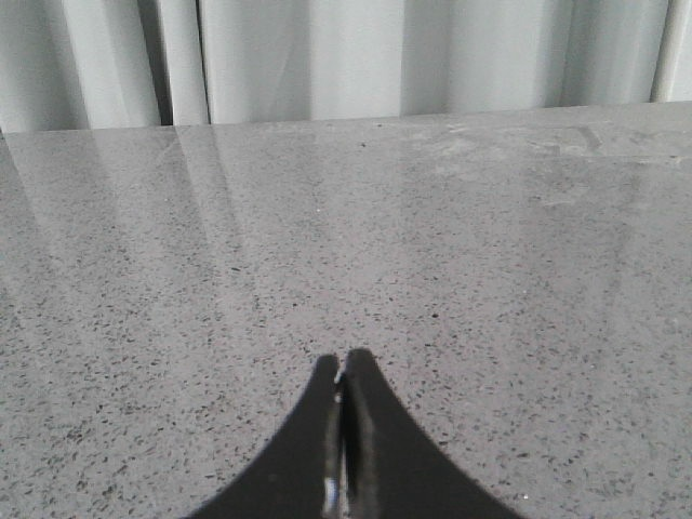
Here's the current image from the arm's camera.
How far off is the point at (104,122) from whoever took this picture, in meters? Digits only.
0.651

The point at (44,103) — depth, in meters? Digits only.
0.656

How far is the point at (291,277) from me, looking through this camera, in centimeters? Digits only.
31.3

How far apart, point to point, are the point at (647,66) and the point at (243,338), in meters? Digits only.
0.595

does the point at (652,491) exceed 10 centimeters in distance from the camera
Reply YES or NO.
YES

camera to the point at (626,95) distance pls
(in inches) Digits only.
24.9

